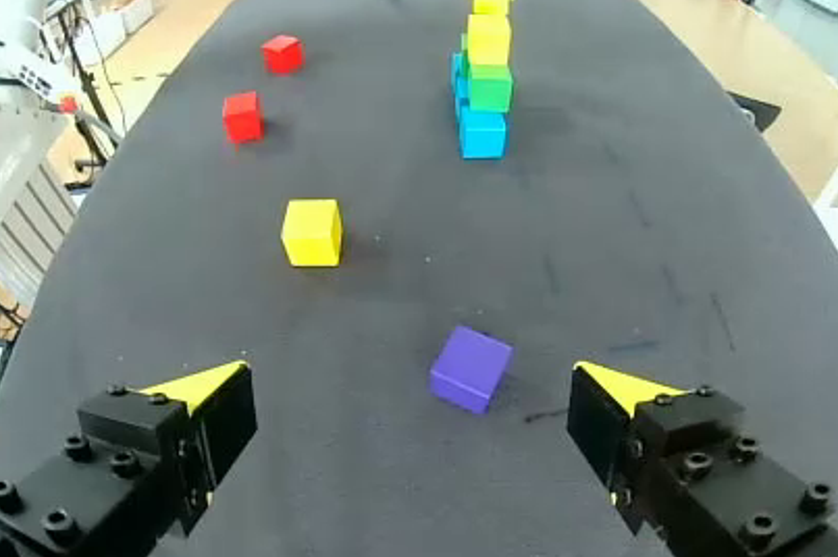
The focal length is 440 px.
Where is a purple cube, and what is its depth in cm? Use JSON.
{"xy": [473, 368], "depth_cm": 19.1}
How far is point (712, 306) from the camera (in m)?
0.240
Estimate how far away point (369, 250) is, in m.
0.277
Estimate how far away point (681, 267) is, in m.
0.263
